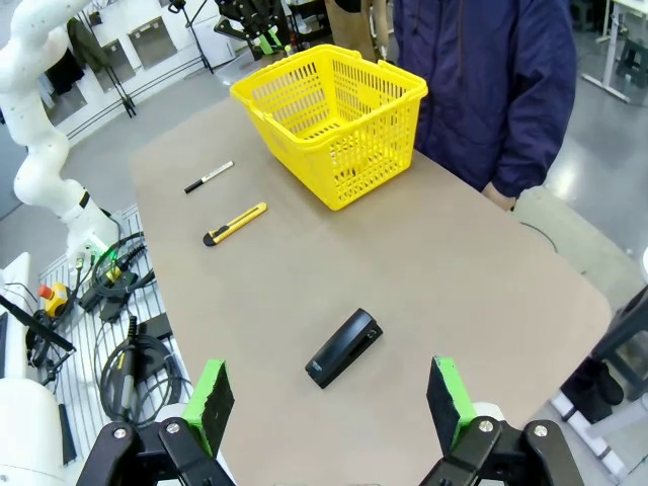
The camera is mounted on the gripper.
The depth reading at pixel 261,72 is 73.1 cm.
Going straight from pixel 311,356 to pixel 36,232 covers 350.7 cm.
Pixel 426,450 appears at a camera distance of 40.1 cm.
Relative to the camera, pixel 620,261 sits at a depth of 137.5 cm.
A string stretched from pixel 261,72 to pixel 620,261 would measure 176.2 cm.
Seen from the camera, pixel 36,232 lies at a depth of 272.1 cm.
